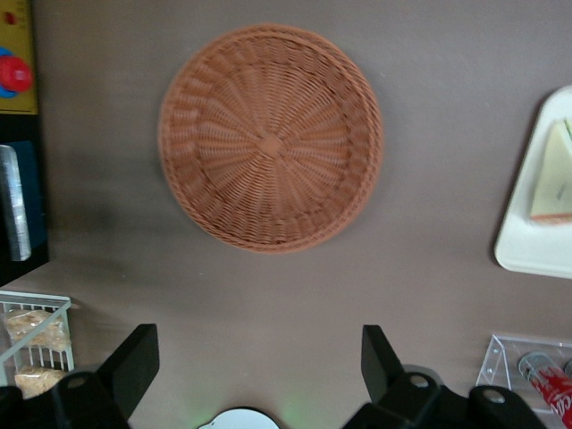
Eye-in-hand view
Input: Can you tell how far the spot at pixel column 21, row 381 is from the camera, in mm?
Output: That's 619mm.
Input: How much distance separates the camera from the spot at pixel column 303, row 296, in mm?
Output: Its depth is about 574mm.
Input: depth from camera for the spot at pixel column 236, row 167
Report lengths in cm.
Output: About 50.1cm.
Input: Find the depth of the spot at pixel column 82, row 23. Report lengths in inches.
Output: Roughly 18.4in from the viewpoint.
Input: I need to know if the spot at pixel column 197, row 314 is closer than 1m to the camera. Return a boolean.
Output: true
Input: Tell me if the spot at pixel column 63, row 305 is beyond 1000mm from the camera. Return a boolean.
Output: false
